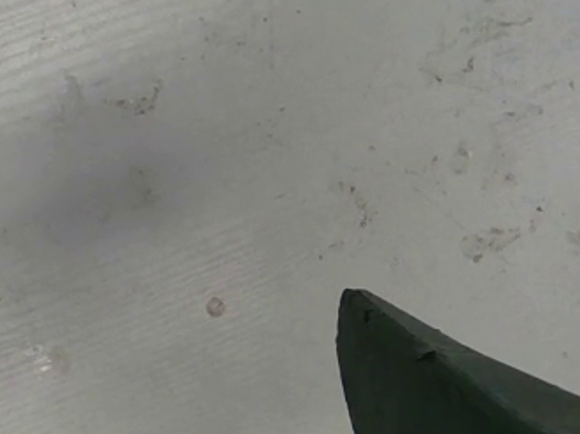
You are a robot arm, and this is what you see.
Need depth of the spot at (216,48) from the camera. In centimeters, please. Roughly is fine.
Around 25 cm.

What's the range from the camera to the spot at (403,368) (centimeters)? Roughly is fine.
Around 12 cm.

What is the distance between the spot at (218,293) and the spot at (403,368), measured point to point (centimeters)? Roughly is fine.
Around 15 cm.

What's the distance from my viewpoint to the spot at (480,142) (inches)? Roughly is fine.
Around 11 in.

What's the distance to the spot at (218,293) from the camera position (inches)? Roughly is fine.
Around 11 in.

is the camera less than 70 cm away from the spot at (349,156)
Yes.

